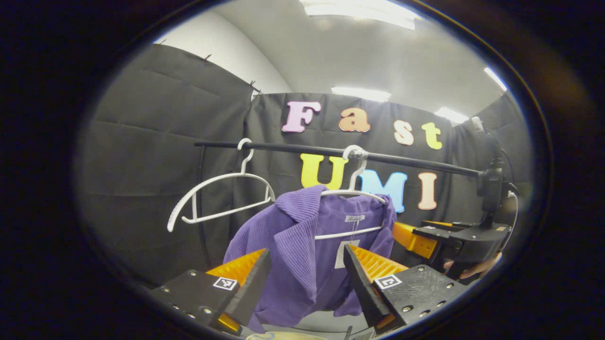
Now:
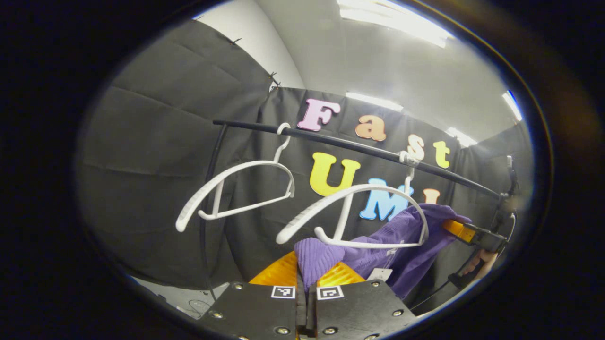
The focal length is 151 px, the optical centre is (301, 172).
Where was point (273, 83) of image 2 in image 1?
[254, 91]
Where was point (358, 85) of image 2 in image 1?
[341, 79]
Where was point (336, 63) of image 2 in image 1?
[314, 60]
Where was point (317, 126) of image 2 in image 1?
[301, 127]
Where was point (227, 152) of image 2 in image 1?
[220, 165]
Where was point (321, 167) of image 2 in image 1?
[310, 166]
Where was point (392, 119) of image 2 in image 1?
[375, 108]
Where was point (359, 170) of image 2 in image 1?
[348, 163]
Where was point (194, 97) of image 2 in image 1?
[179, 119]
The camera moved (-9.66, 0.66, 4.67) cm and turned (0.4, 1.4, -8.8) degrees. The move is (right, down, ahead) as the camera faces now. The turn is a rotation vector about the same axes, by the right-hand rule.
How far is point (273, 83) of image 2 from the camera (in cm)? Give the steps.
Same point in image 1: (254, 91)
Lens distortion: too large to triangulate
Estimated depth ~ 132.5 cm
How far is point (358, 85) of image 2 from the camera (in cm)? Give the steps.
Same point in image 1: (341, 79)
Lens distortion: too large to triangulate
Estimated depth ~ 254.4 cm
